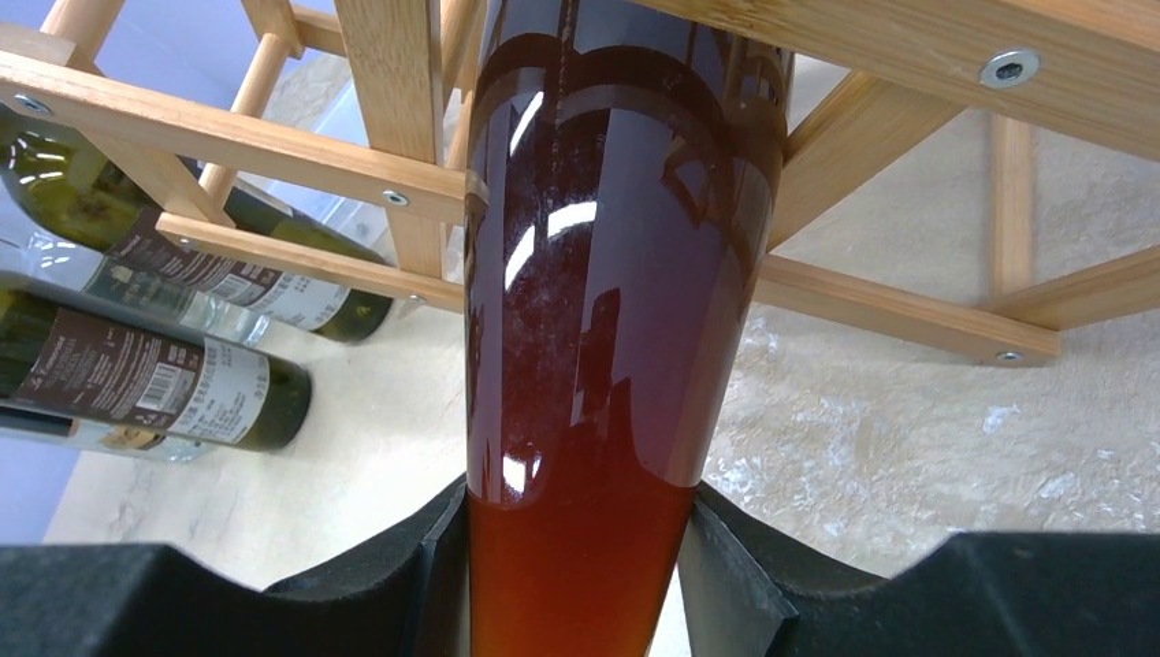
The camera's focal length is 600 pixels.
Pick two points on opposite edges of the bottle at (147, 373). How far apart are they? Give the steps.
Physical span ≈ 6.2 cm
Edge pixels: (133, 427), (158, 333)
Apparent span = √((158 - 133)² + (427 - 333)²) = 97 px
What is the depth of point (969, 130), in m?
0.25
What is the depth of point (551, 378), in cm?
10.1
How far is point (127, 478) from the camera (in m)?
0.60
